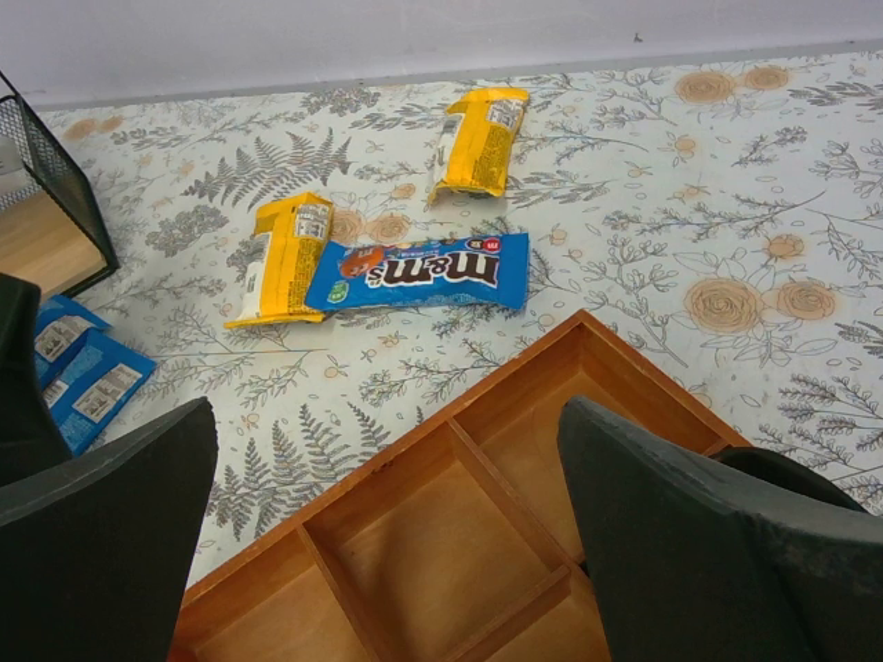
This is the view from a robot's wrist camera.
Would the wooden tray at (418, 568) remain out of reach after the fingertips travel 30cm straight toward it?
A. Yes
B. No
B
Robot gripper question: is the blue candy bag at (450, 272) more than 30cm from the fingertips in a straight line?
A. No
B. Yes
A
